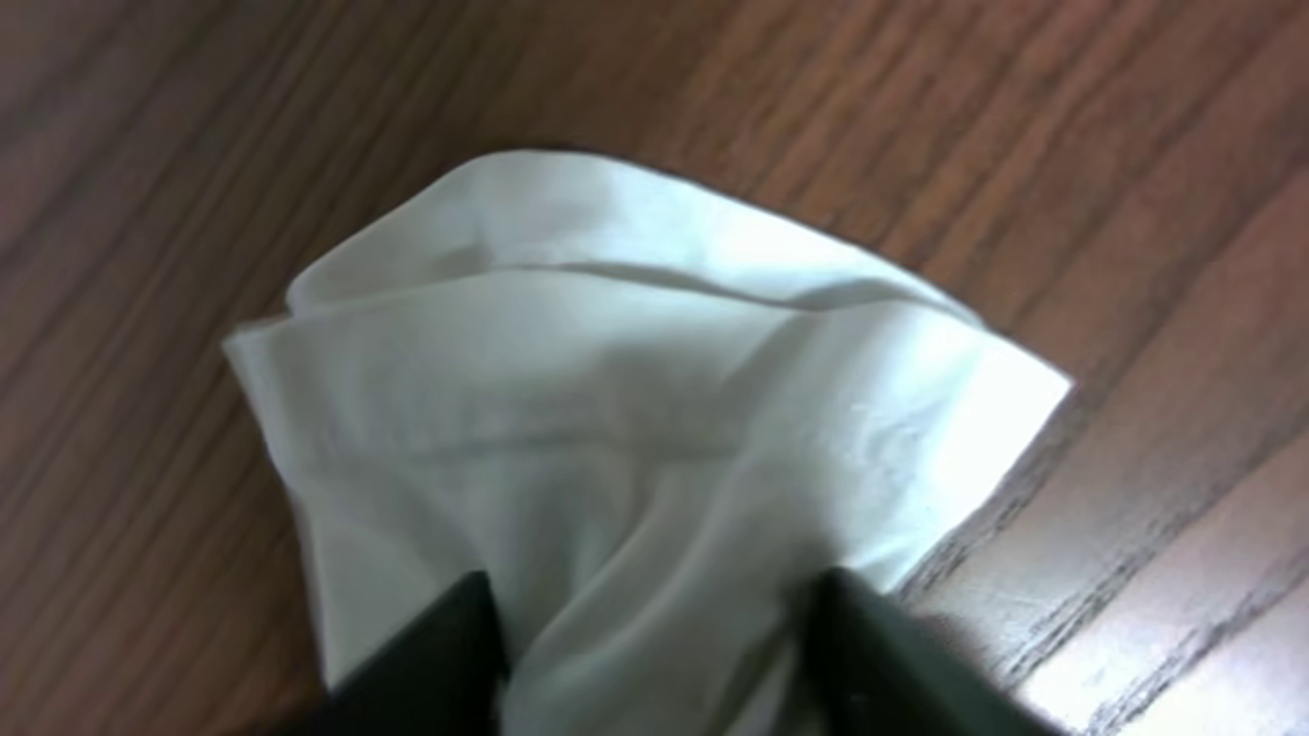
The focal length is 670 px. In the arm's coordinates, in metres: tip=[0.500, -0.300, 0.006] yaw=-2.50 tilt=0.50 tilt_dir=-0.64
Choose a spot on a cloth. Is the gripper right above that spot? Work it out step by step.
Cloth: at (610, 395)
Going straight down, the gripper lands at: (652, 603)
Gap right in the image ≈ -0.005 m
Gap up in the image ≈ 0.030 m
Image right, in the arm's axes = (cos(yaw), sin(yaw)) = (cos(-2.50), sin(-2.50)) = (-0.801, -0.598)
Image up, in the arm's axes = (-sin(yaw), cos(yaw)) = (0.598, -0.801)
Move = gap right × image right + gap up × image up = -0.005 × (-0.801, -0.598) + 0.030 × (0.598, -0.801) = (0.022, -0.021) m
Target = tip + move = (0.500, -0.300) + (0.022, -0.021) = (0.522, -0.321) m
Length of the move = √(0.022² + (-0.021)²) = 0.030 m
Lined up (within 0.02 m)? 0.030 ≥ 0.02, so no
